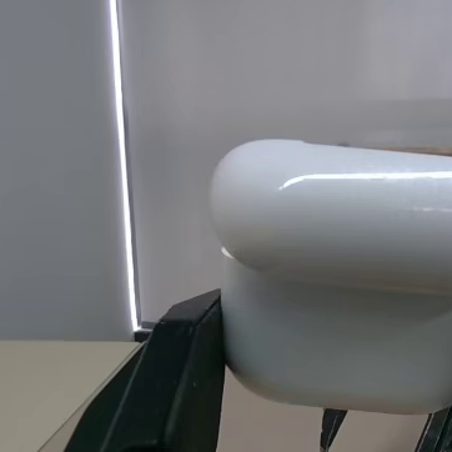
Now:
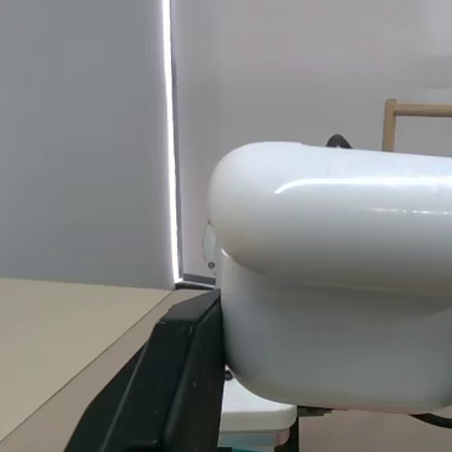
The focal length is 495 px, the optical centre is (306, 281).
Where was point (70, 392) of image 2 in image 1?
out of view
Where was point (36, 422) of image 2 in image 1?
out of view
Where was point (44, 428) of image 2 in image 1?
out of view
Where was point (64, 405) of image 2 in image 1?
out of view
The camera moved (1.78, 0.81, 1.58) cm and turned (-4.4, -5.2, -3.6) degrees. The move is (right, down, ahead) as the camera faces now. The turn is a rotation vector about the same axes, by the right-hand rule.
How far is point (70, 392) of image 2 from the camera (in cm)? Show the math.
Same point in image 1: out of view, so can't triangulate
Depth by eye ≈ 48.0 cm
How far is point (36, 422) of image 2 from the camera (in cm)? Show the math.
Same point in image 1: out of view, so can't triangulate
Depth by eye ≈ 42.9 cm
